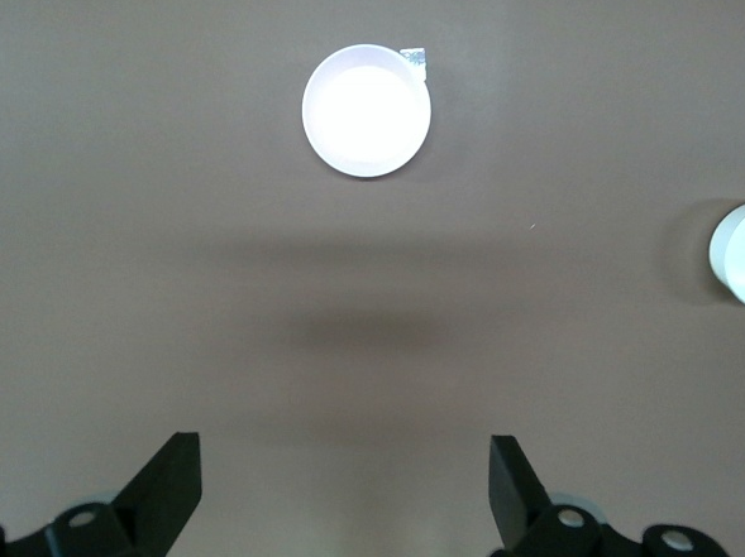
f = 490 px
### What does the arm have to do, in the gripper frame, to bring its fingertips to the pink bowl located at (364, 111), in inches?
left: 0.1, then up: 7.1, then forward: 13.4

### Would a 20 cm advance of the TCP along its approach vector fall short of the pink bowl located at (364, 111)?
yes

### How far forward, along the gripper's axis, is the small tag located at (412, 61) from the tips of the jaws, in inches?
13.2

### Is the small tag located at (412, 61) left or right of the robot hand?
right

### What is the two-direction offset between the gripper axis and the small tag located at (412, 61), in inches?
right: 1.7, then up: 9.0

